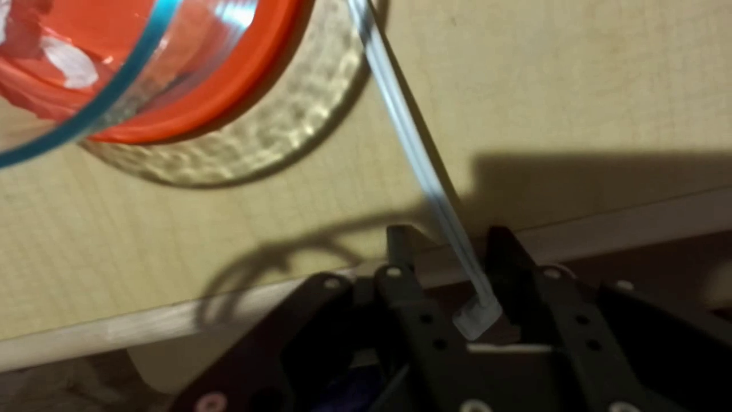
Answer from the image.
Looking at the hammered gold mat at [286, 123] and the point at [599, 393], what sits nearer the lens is the point at [599, 393].
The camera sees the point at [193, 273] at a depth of 186 millimetres.
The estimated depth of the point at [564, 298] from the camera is 110 millimetres.
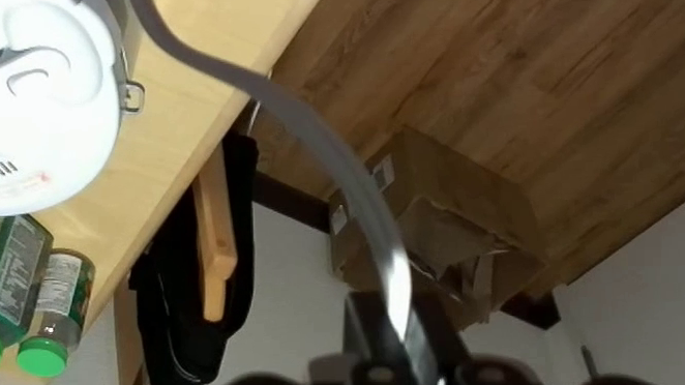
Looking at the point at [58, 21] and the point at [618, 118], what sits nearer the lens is the point at [58, 21].
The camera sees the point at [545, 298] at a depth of 2367 millimetres.
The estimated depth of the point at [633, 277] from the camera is 2174 millimetres.
